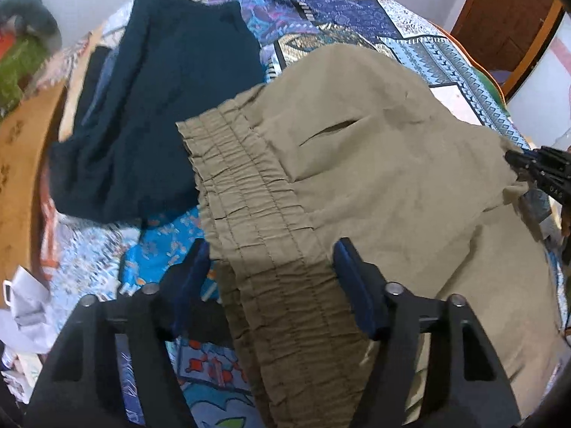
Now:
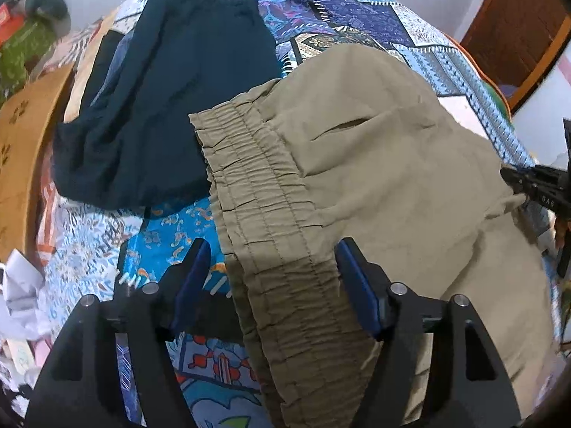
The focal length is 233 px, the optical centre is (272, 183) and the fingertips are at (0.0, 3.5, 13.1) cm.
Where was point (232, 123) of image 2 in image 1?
[219, 131]
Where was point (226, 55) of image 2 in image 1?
[210, 63]
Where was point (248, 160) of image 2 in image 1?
[237, 167]
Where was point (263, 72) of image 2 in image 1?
[249, 77]
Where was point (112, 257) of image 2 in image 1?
[112, 269]
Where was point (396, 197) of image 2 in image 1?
[387, 197]
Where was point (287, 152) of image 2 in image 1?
[275, 159]
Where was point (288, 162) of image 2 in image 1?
[276, 169]
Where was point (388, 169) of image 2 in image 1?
[379, 169]
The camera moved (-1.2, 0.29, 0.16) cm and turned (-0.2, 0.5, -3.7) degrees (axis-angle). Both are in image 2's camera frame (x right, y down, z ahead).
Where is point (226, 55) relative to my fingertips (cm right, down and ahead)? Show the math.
In image 1: (210, 63)
Lens distortion: too large to triangulate
Estimated depth ~ 24.4 cm
Right of the camera ~ -5.6 cm
Down from the camera ~ -15.2 cm
Offset = (right, down, depth) - fingertips = (-5.6, -15.2, 24.4) - (0.0, 3.5, 13.1) = (-5.6, -18.7, 11.3) cm
Is that point where the fingertips would close? no
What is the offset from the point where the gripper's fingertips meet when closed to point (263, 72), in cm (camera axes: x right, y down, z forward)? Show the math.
In image 1: (249, 77)
Lens distortion: too large to triangulate
Estimated depth ~ 22.9 cm
Right of the camera ~ -0.9 cm
Down from the camera ~ -11.8 cm
Offset = (right, down, depth) - fingertips = (-0.9, -11.8, 22.9) - (0.0, 3.5, 13.1) = (-0.9, -15.3, 9.8) cm
Is that point where the fingertips would close? no
